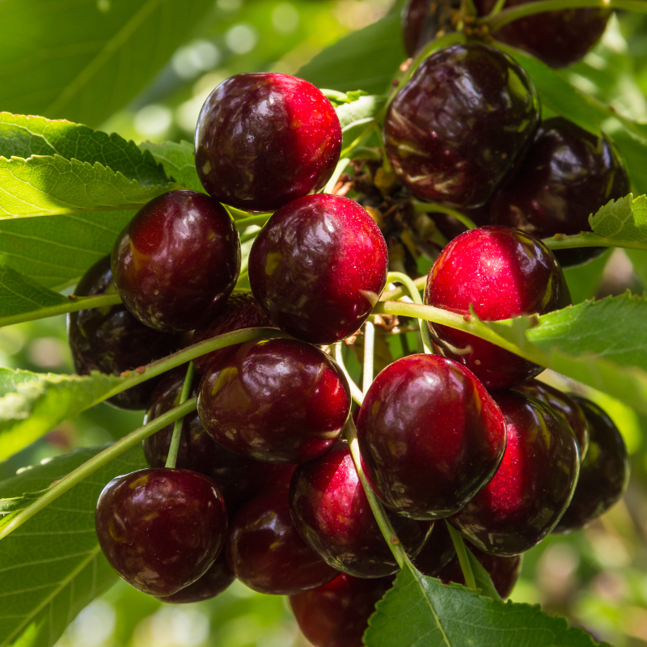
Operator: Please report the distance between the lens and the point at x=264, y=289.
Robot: Estimated at 163 millimeters.
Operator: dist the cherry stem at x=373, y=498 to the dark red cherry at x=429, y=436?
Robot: roughly 16 millimeters
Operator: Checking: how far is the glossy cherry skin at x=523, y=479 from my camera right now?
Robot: About 165 millimeters from the camera.
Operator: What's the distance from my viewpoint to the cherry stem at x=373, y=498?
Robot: Roughly 163 millimeters.
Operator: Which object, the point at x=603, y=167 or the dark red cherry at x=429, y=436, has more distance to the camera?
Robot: The point at x=603, y=167, it's more distant.
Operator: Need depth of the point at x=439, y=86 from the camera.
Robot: 187 millimeters, roughly.
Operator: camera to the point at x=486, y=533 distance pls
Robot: It's roughly 166 millimeters from the lens.
